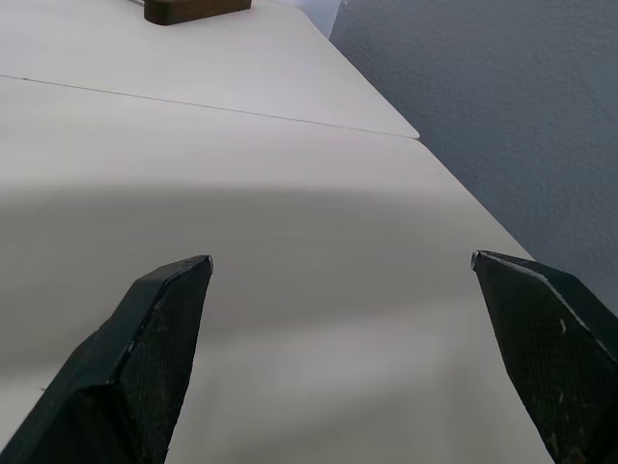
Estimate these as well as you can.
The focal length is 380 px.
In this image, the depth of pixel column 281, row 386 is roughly 147 mm.
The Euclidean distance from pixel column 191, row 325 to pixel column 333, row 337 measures 101 mm.
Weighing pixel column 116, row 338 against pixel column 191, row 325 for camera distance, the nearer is pixel column 116, row 338.
